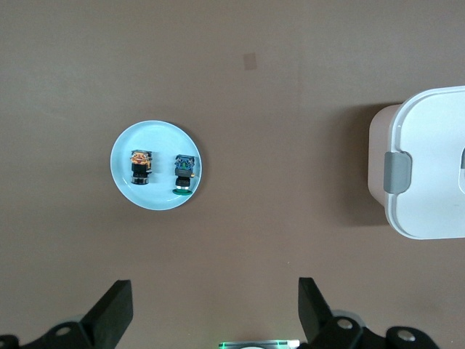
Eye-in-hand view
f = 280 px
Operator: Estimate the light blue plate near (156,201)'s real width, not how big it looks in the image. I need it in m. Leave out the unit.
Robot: 0.185
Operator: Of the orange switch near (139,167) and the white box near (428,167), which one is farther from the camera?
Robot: orange switch
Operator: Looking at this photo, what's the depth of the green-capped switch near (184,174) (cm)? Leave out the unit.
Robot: 55.6
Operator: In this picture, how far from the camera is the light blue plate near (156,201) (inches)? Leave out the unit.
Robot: 23.5
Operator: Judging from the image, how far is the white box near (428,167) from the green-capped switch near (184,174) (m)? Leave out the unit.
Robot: 0.409
